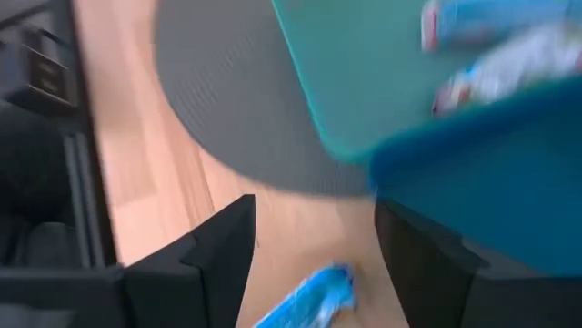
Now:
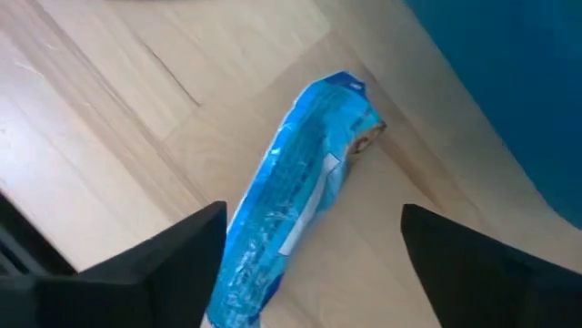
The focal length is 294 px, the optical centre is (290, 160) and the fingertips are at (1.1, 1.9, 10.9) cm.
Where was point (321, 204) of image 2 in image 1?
out of view
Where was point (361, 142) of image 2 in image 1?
[340, 314]
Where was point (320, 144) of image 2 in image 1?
[319, 303]
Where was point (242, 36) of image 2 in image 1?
[297, 219]
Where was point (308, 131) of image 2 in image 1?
[315, 295]
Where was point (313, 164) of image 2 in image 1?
[311, 313]
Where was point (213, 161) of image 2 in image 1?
[256, 287]
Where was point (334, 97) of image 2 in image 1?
[334, 281]
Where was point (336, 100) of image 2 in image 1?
[335, 282]
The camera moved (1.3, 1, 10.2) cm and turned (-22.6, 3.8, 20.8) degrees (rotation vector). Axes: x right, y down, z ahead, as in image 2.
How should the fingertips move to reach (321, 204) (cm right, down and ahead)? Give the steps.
In image 1: out of view, so can't triangulate
Depth by eye ~ 12.4 cm
Right of the camera = (x - centre x) * depth / focal length = (321 - 290) * 12.4 / 294 = 1.3 cm
Down from the camera = (y - centre y) * depth / focal length = (204 - 160) * 12.4 / 294 = 1.9 cm
Offset = (right, down, depth) - fingertips = (1.3, 1.9, 12.4) - (1.1, 1.9, 10.9) = (0.2, 0.0, 1.5) cm
Is that point where the fingertips would close? maybe
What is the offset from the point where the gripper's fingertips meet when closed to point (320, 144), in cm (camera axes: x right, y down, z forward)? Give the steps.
In image 1: (319, 303)
Lens distortion: small
With the camera's turn undone = (319, 303) rotated by (22.6, -3.8, -20.8) degrees = (322, 165)
Disparity in y = 165 - 144 = 21 px
Pixels from centre = 165 - 160 = 5 px
Depth = (focal length * move down - pixels from centre * move ahead) / disparity = (294 * 1 - 5 * 10.2) / 21 = (294 - 51) / 21 = 243 / 21 = 11.6 cm
Right of the camera = (x - centre x) * depth / focal length = (320 - 290) * 11.6 / 294 = 1.2 cm
Down from the camera = (y - centre y) * depth / focal length = (144 - 160) * 11.6 / 294 = -0.6 cm
Offset = (right, down, depth) - fingertips = (1.2, -0.6, 11.6) - (1.1, 1.9, 10.9) = (0.1, -2.5, 0.7) cm
Is that point where the fingertips would close? no
